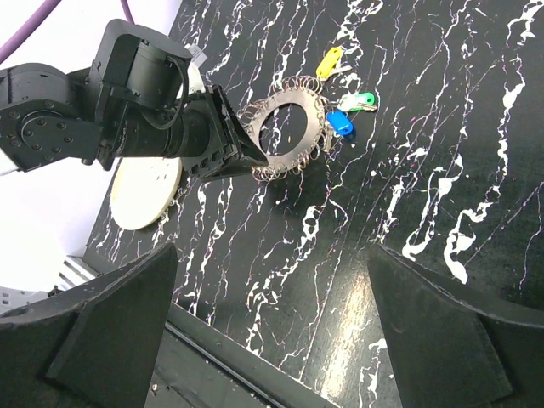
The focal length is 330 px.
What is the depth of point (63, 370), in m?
0.069
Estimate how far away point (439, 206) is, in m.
0.343
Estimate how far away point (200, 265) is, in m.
0.518
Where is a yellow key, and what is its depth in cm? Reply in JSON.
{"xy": [325, 68], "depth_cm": 47.7}
